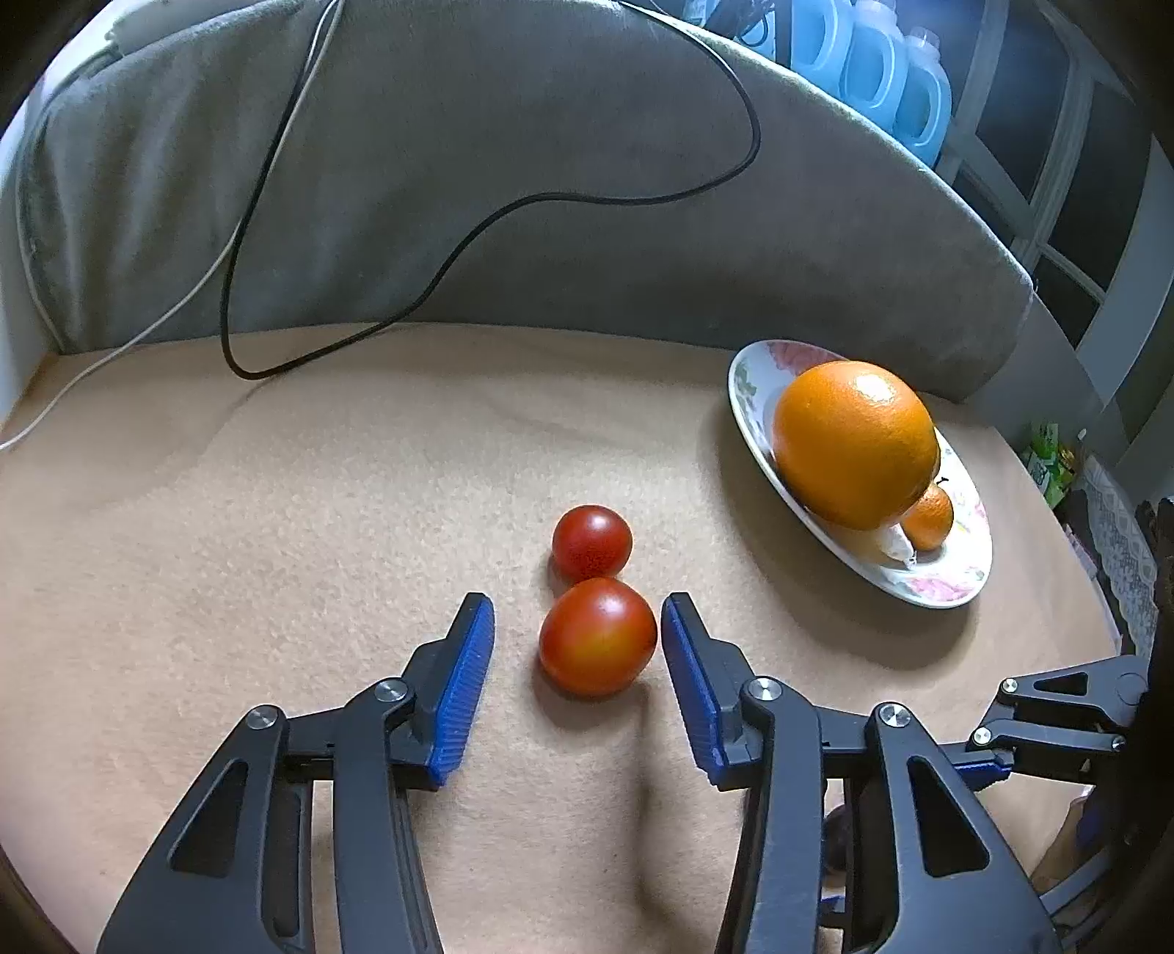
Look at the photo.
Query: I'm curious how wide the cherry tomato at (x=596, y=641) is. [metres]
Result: 0.033 m
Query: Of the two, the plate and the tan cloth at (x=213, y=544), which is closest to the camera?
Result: The tan cloth
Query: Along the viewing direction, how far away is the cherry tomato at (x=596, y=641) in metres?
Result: 0.110 m
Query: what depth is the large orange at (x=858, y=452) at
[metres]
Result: 0.127 m
